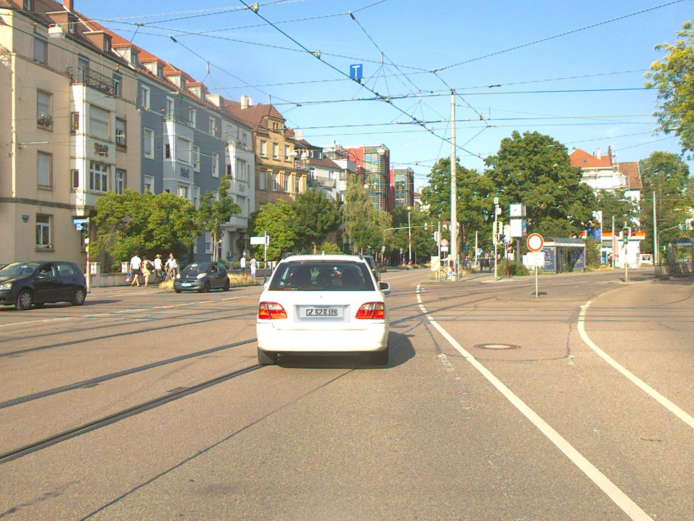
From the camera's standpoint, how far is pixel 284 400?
320 inches

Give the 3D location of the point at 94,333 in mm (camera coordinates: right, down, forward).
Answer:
(-5075, 1401, 15388)

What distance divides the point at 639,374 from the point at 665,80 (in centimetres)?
2566

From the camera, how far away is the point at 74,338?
47.3 ft

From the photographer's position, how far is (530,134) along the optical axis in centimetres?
7602

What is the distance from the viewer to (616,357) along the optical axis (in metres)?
11.4

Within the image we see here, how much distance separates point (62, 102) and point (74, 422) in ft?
139

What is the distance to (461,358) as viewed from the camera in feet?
36.9

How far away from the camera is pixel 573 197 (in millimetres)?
77841

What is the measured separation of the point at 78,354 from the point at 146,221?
35.3m

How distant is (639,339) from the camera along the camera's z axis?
44.8 feet

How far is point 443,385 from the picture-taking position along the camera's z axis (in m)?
8.89

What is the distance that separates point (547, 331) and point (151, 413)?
952cm

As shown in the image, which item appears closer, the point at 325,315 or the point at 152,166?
the point at 325,315

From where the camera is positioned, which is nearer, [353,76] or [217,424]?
[217,424]

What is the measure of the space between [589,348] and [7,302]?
689 inches

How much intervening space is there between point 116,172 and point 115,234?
3982 mm

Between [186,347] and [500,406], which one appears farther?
[186,347]

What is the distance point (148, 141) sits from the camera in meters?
56.7

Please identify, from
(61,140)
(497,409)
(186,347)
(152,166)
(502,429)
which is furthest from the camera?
(152,166)

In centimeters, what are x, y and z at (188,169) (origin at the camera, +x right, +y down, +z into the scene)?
(-1266, -691, 6101)

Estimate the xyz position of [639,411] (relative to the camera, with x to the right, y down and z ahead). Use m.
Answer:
(2.88, 1.42, 7.50)

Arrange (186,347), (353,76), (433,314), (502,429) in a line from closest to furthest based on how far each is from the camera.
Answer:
(502,429) < (186,347) < (353,76) < (433,314)
